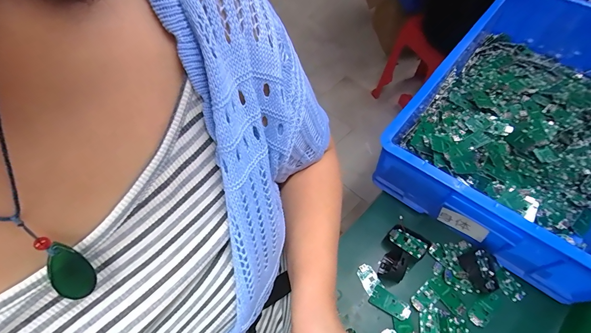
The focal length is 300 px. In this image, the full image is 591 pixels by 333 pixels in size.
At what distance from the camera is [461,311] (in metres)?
0.495

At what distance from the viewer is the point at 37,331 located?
14.8 cm

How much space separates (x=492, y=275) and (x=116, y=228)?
0.564 metres

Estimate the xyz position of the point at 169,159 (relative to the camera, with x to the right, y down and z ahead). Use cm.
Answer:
(-7.0, -0.4, 16.5)

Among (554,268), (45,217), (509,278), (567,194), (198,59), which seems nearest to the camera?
(45,217)

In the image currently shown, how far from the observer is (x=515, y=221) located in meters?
0.432

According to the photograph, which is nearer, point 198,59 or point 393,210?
point 198,59

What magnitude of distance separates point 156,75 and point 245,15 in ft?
0.221

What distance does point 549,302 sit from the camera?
49.3 cm

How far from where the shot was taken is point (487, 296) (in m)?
0.502

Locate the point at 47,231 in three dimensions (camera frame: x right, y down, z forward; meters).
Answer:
(-0.111, 0.029, 0.133)

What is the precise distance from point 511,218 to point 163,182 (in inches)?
18.82

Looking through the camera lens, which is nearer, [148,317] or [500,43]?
[148,317]

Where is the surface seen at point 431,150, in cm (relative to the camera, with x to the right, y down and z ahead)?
(24.9, -2.9, 54.2)

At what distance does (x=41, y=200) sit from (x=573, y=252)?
56.3 centimetres

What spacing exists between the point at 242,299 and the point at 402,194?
46.0 centimetres

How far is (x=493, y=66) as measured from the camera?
726mm

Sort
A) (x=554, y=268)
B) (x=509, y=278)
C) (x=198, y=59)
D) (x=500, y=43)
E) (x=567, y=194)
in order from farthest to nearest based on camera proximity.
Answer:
(x=500, y=43) > (x=567, y=194) > (x=509, y=278) > (x=554, y=268) > (x=198, y=59)

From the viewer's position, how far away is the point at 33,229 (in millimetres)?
129

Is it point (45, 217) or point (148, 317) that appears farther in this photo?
point (148, 317)

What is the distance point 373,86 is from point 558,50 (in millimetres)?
1080

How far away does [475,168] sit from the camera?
1.730 ft

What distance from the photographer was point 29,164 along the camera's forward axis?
0.123 m
